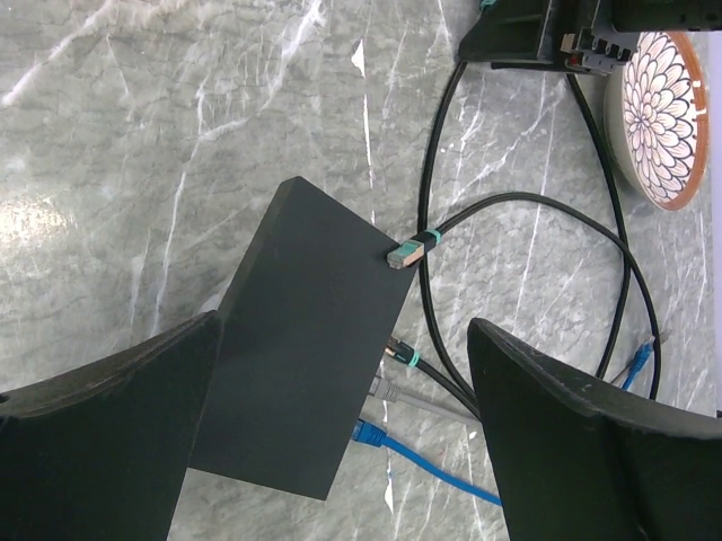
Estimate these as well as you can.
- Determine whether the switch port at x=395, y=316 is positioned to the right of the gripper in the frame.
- Yes.
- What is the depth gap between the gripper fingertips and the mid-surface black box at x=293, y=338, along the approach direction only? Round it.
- 4 cm.
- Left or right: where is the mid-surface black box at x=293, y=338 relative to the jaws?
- Left.
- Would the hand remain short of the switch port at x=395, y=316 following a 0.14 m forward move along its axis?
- No.
